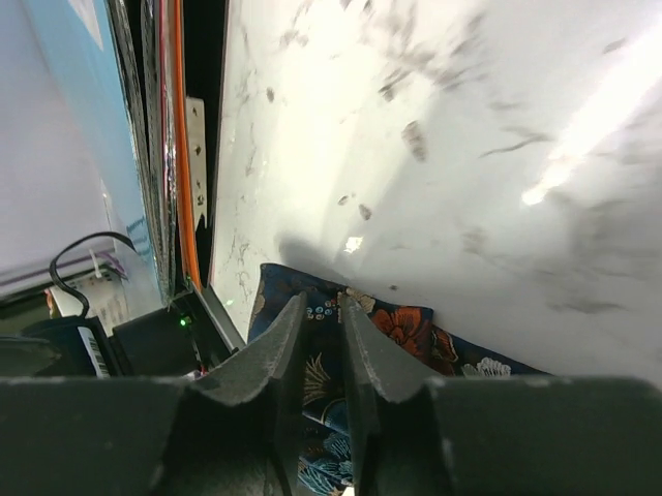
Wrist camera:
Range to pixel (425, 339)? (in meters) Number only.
0.125
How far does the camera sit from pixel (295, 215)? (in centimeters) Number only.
17.4
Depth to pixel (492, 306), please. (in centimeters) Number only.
10.8
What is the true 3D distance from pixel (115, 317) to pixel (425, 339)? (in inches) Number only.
29.4
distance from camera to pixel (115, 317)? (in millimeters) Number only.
734
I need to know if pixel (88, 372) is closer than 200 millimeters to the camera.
Nope.
